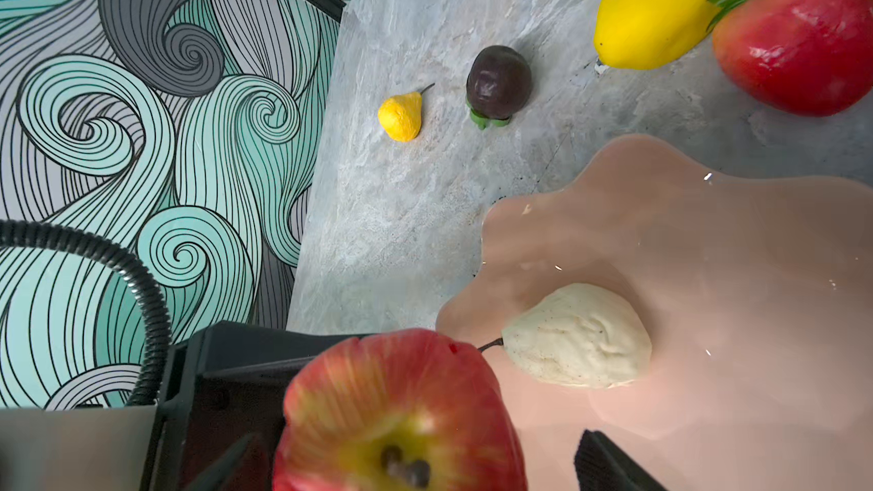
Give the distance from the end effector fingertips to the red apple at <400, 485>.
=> 0.02 m
